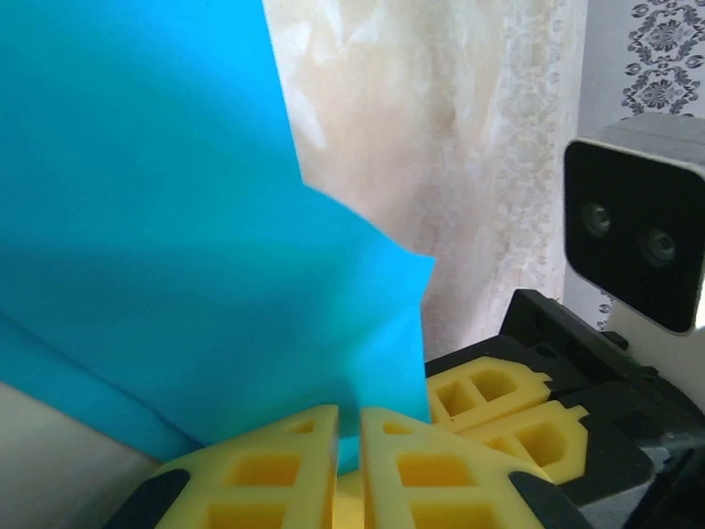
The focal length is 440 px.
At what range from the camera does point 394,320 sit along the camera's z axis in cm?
9.6

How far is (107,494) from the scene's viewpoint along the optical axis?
0.065 m

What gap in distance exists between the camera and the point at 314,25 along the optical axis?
9.2 centimetres

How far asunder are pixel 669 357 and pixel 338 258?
92mm

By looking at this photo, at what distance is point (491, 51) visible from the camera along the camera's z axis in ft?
0.634

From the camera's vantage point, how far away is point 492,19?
190 mm

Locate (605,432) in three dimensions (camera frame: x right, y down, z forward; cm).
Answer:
(5.2, 3.3, 8.7)

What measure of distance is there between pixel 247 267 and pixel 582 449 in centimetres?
7.3

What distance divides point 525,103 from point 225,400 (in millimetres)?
256

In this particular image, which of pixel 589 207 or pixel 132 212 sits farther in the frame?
pixel 589 207

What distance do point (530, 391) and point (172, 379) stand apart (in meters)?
0.077

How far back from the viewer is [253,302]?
0.243 feet

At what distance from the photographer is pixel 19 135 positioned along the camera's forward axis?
0.160 ft

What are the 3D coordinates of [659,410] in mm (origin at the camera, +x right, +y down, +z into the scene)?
(67, 30, 91)

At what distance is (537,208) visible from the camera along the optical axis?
0.324 meters

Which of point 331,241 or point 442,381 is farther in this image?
point 442,381

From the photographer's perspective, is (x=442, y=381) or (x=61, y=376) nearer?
(x=61, y=376)

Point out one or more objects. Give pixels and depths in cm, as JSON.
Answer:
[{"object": "paper", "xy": [166, 220], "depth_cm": 6.3}]
